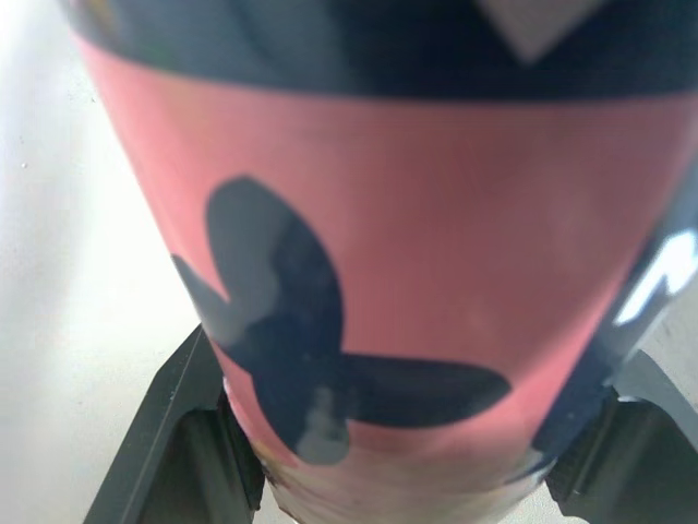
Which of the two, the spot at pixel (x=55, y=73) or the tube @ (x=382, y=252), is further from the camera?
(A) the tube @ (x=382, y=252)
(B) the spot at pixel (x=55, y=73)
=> B
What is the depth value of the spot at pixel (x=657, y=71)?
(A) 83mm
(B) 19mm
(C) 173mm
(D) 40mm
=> D
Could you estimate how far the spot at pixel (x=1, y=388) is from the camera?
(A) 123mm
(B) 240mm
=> A
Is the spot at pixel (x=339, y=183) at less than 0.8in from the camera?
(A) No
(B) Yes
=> A
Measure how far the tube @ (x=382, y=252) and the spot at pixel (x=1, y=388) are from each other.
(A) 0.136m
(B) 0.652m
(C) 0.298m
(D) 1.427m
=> A
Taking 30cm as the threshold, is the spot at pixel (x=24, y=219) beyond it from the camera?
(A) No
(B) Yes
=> A
